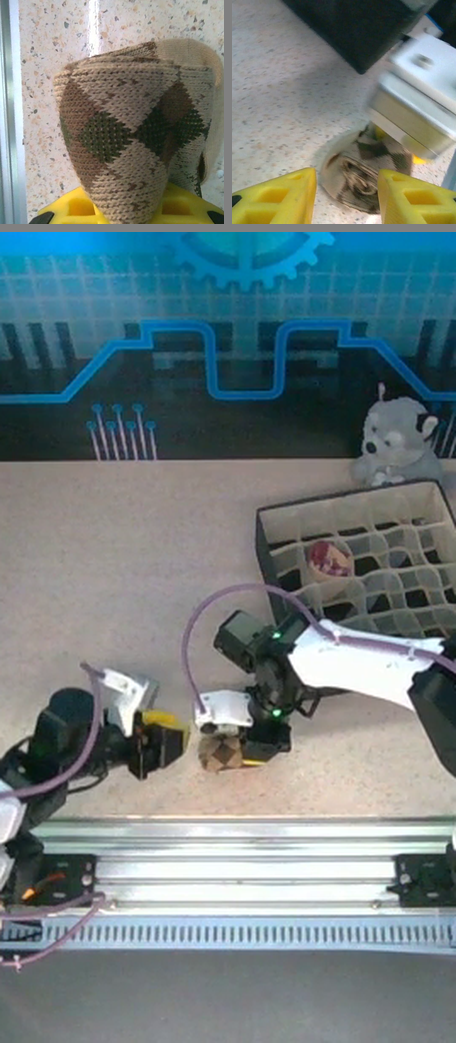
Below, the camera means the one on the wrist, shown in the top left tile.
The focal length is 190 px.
Prompt: In the image, to point at the argyle sock located at column 131, row 131, up or down for the end effector?
Response: up

